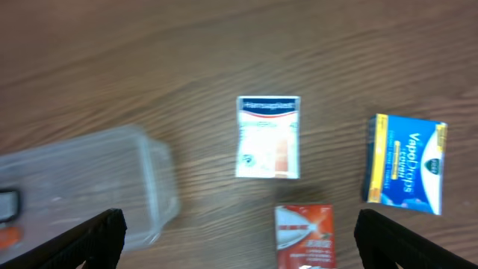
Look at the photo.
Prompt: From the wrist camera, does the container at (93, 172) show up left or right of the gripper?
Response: Left for the container at (93, 172).

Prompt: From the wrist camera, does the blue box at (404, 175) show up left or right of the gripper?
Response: Right for the blue box at (404, 175).

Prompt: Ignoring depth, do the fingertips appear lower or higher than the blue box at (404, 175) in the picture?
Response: In the picture, the fingertips appear lower than the blue box at (404, 175).

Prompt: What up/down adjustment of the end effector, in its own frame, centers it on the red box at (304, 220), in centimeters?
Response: For the arm to point straight at the red box at (304, 220), its up/down shift in the gripper frame is 15.1 cm down.

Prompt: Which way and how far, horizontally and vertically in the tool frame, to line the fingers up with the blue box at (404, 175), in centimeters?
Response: The in-plane displacement from the gripper axis to the blue box at (404, 175) amounts to 20.0 cm to the right and 9.5 cm down.

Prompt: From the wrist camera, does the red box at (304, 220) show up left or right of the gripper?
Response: Right for the red box at (304, 220).

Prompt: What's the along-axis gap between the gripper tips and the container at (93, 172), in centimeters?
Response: 24.2 cm.

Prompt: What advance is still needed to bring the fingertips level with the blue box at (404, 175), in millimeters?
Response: The blue box at (404, 175): 172 mm.

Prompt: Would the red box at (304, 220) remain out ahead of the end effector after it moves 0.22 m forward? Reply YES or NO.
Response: NO.

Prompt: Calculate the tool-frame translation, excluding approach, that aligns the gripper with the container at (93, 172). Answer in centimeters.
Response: Go 22.4 cm to the left and 14.0 cm down.

